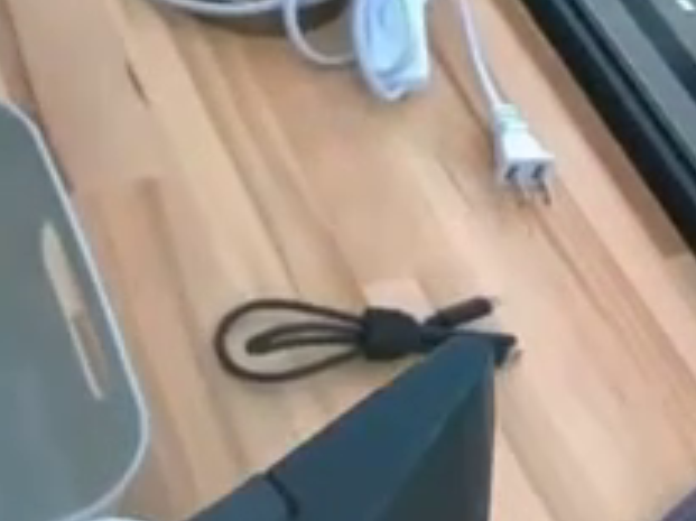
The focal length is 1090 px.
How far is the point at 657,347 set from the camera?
44.2 centimetres

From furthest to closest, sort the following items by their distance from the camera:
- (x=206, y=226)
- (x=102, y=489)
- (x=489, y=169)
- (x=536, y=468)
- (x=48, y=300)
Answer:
1. (x=489, y=169)
2. (x=206, y=226)
3. (x=536, y=468)
4. (x=48, y=300)
5. (x=102, y=489)

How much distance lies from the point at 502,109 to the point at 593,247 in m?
0.074

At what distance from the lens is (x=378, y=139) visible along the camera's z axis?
477 mm

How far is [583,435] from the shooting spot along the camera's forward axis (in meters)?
0.411

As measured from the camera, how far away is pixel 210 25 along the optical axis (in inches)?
19.43

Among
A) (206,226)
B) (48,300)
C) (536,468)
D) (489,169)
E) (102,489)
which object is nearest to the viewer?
(102,489)

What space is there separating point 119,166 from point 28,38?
0.072m

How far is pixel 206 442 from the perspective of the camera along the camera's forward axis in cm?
38.2

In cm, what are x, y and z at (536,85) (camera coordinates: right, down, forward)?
(9.1, -8.5, 52.1)

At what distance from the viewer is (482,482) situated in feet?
0.314

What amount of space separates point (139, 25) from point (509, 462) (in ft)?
0.787

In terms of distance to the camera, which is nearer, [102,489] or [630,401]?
[102,489]

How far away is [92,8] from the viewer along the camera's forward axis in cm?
48.4

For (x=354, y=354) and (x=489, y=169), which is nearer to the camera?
(x=354, y=354)

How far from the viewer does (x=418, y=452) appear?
0.256 feet

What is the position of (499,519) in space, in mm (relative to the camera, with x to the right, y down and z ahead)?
(54, 90, 384)

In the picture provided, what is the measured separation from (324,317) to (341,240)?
3.7 centimetres

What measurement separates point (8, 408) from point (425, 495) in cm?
31.2

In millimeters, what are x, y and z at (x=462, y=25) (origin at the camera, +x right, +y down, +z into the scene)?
(56, -115, 529)

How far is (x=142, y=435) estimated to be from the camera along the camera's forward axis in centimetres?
28.5

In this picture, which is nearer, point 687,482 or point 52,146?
point 687,482

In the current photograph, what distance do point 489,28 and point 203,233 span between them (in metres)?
0.192
